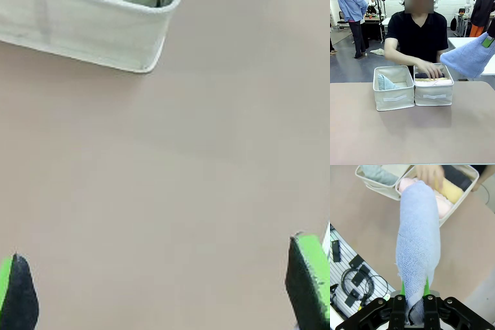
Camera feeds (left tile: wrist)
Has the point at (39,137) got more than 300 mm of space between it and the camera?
Yes
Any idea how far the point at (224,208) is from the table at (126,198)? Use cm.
12 cm
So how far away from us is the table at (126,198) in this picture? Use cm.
54 cm
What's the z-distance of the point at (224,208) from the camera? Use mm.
564 mm
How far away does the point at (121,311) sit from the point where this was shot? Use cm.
51 cm
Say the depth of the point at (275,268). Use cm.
56 cm
